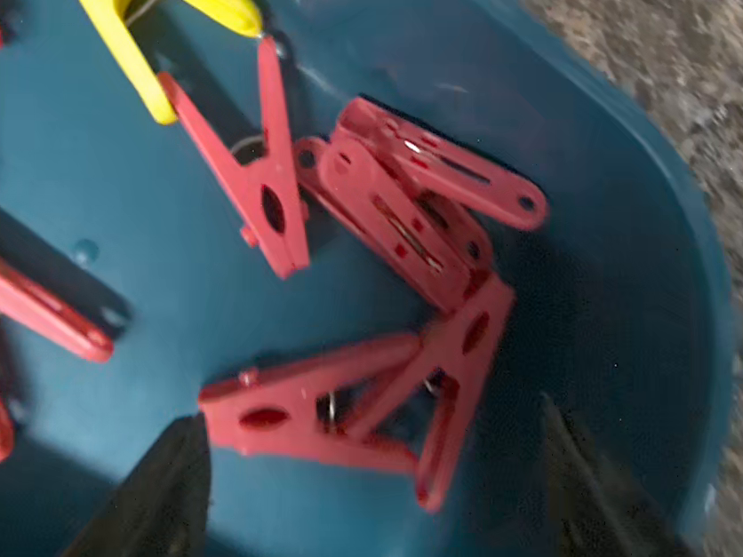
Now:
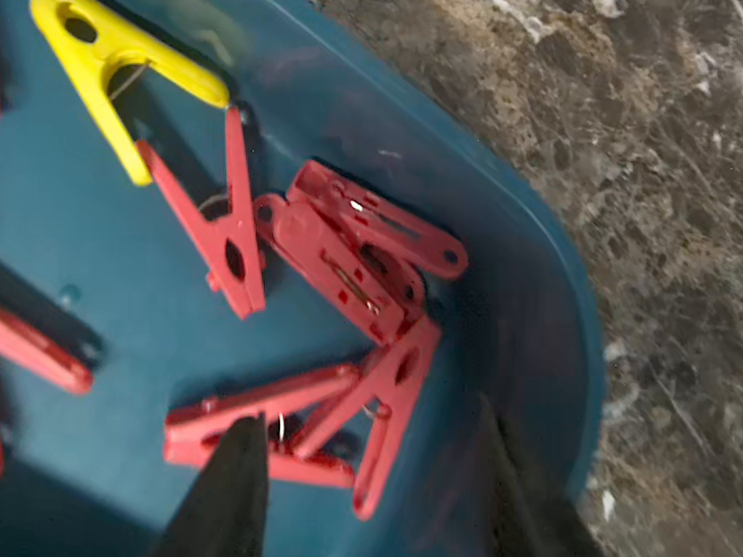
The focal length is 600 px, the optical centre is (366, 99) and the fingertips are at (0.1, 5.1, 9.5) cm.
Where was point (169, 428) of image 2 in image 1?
[202, 404]
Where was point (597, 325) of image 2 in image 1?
[721, 279]
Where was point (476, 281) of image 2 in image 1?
[557, 233]
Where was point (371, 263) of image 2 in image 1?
[431, 215]
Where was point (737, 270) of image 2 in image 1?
out of view
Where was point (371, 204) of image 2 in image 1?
[430, 145]
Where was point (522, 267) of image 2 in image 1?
[625, 213]
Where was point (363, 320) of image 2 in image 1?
[423, 279]
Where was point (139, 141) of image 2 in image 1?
[161, 74]
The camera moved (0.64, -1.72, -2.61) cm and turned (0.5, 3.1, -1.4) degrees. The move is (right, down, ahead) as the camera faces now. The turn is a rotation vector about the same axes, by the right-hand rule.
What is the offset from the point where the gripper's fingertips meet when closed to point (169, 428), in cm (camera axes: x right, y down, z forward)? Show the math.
Same point in image 1: (202, 404)
Lens distortion: small, but non-square pixels can throw off triangulation
Estimated depth ≈ 16.2 cm
Right of the camera ≈ -5.3 cm
Down from the camera ≈ 8.3 cm
From the fingertips = (right, down, depth) - fingertips = (-5.3, 8.3, 16.2) - (0.1, 5.1, 9.5) = (-5.4, 3.2, 6.7) cm
Between the fingers? no
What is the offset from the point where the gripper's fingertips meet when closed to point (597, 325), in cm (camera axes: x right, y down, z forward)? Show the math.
Same point in image 1: (721, 279)
Lens distortion: small
With the camera's turn undone = (721, 279) rotated by (-0.5, -3.1, 1.4) degrees = (675, 287)
Parallax in x = 675 - 597 = 78 px
Pixels from centre = 675 - 366 = 309 px
Depth = (focal length * move right - pixels from centre * move ahead) / parallax = (600 * 0.64 - 309 * (-2.61)) / 78 = (384 - (-806.49)) / 78 = 1190.49 / 78 = 15.3 cm
Right of the camera ≈ 5.9 cm
Down from the camera ≈ 5.4 cm
From the fingertips = (right, down, depth) - fingertips = (5.9, 5.4, 15.3) - (0.1, 5.1, 9.5) = (5.8, 0.3, 5.8) cm
Between the fingers? no
